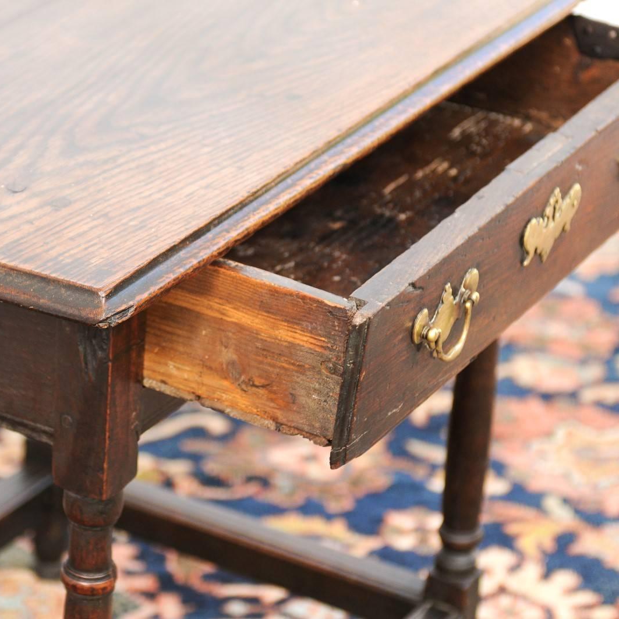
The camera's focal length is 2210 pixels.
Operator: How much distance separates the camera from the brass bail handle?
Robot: Roughly 5.2 ft
